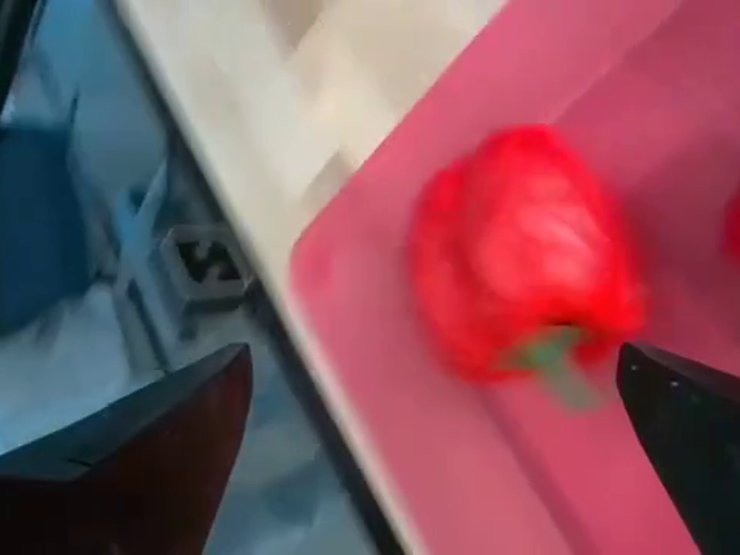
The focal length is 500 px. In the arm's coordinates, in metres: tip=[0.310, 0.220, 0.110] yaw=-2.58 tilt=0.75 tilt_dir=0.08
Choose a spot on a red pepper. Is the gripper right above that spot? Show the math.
Red pepper: at (526, 278)
Going straight down, the gripper lands at: (546, 335)
Error right in the picture ~ -0.005 m
Error up in the picture ~ 0.017 m
Picture right, in the arm's axes = (cos(yaw), sin(yaw)) = (cos(-2.58), sin(-2.58)) = (-0.846, -0.533)
Picture up, in the arm's axes = (-sin(yaw), cos(yaw)) = (0.533, -0.846)
Move = error right * picture right + error up * picture up = -0.005 * (-0.846, -0.533) + 0.017 * (0.533, -0.846) = (0.013, -0.012) m
Target = tip + move = (0.310, 0.220) + (0.013, -0.012) = (0.323, 0.208) m
Length of the move = sqrt(0.013**2 + (-0.012)**2) = 0.018 m
Lined up (within 0.02 m)? 0.018 < 0.02, so yes
